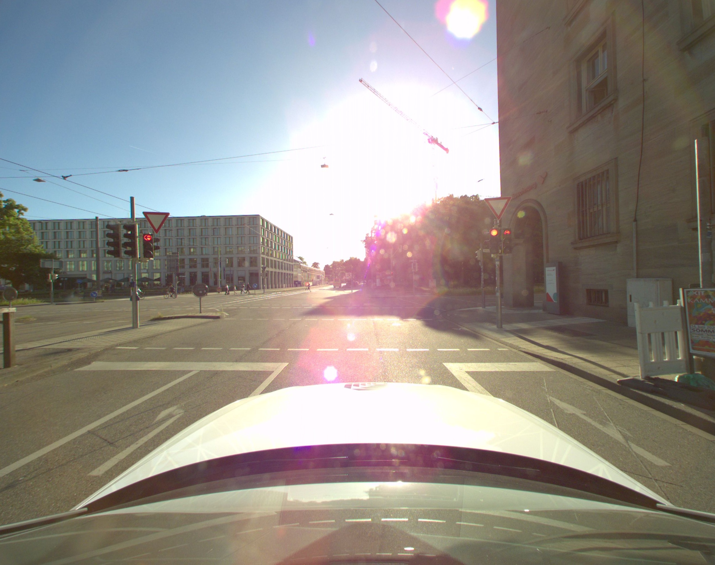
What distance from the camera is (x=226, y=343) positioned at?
7.04 m

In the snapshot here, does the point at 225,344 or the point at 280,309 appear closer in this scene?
the point at 225,344

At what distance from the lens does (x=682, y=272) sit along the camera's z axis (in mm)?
6279

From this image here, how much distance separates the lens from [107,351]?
6156 mm

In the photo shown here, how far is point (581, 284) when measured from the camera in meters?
9.25

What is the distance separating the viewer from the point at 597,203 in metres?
8.81

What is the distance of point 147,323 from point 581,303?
1604 cm

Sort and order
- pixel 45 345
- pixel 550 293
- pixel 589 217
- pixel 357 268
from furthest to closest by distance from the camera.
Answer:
pixel 357 268 → pixel 550 293 → pixel 589 217 → pixel 45 345

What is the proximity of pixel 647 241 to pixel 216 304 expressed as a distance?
22937mm

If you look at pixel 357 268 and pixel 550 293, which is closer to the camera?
pixel 550 293

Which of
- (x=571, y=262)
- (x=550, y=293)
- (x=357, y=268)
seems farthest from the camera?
(x=357, y=268)

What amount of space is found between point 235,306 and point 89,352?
12.1 meters

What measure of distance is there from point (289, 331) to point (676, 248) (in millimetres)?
10361

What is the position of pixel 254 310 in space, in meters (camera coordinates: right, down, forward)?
(-6.01, 1.63, 14.83)

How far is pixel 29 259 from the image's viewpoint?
122 ft

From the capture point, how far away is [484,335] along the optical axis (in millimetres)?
7794

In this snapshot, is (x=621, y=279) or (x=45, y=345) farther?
(x=621, y=279)

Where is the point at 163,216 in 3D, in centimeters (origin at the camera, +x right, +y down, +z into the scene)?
(-684, -218, 921)

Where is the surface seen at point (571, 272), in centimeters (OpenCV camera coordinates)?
(754, -30, 965)

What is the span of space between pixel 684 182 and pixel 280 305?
18.4 meters

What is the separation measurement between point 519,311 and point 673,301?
825 centimetres

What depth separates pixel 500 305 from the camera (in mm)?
14634

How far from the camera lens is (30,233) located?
38.2 meters
